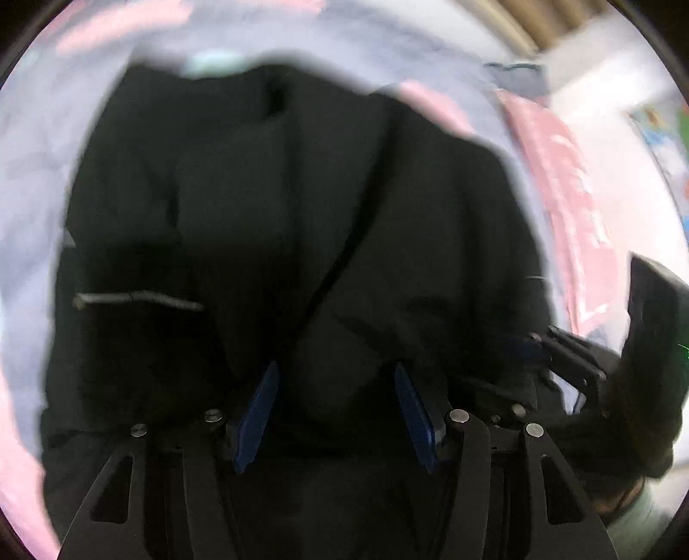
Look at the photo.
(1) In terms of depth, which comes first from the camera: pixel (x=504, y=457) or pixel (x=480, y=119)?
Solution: pixel (x=504, y=457)
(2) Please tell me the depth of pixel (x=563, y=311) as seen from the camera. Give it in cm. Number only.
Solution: 43.4
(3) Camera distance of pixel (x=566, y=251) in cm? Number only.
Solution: 43.4
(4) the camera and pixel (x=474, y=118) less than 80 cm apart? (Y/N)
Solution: Y.
